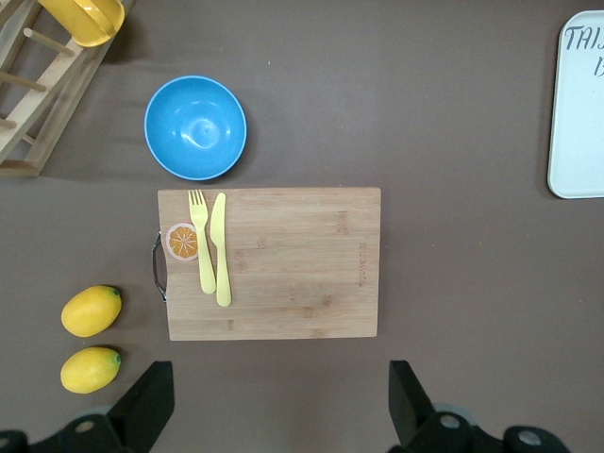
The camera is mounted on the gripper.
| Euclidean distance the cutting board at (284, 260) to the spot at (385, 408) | 31 cm |
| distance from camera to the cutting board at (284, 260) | 56 cm |
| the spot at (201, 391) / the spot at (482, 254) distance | 51 cm |
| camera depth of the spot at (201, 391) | 61 cm |
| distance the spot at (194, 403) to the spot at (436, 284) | 44 cm |
